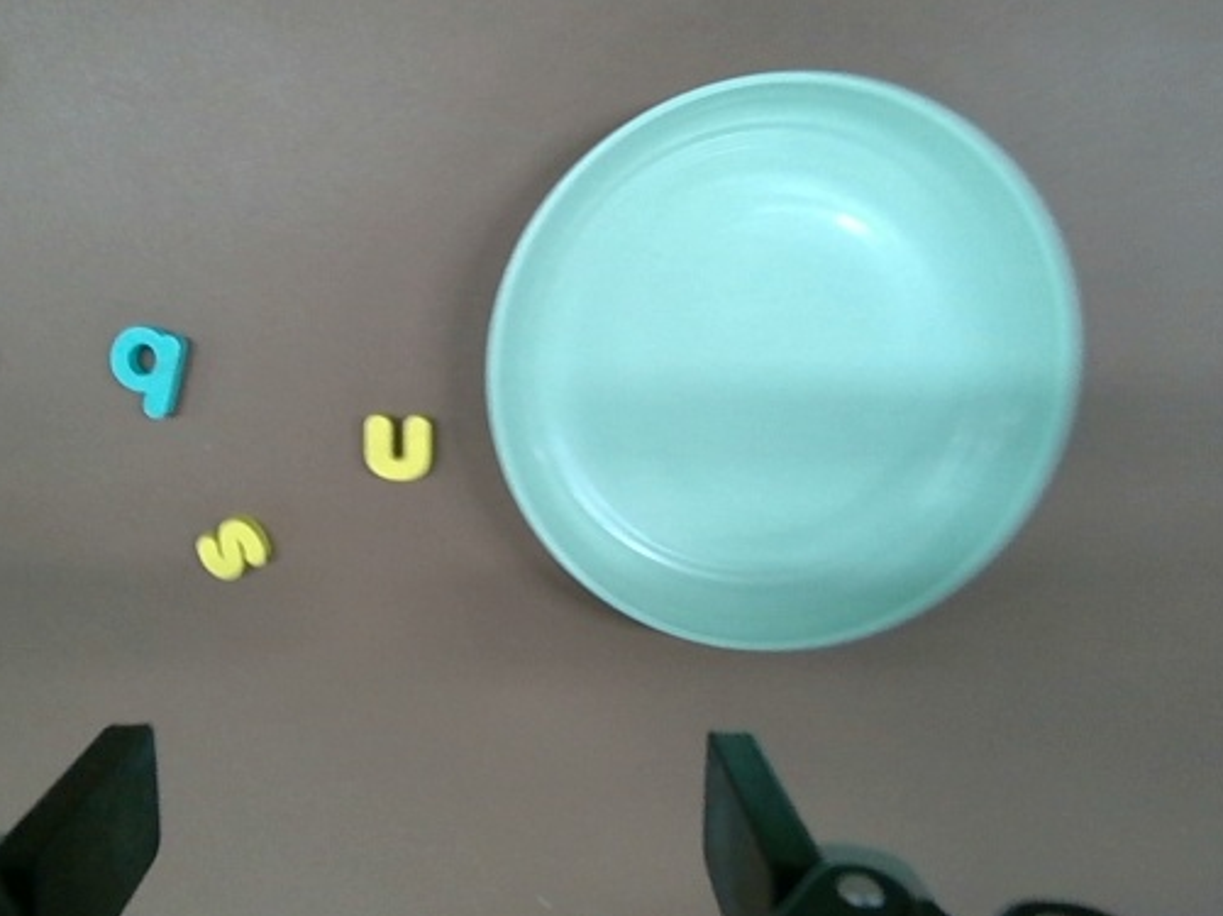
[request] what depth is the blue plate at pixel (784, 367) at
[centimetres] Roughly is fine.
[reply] 34 cm from the camera.
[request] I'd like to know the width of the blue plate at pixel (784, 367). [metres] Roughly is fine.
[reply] Somewhere near 0.20 m.
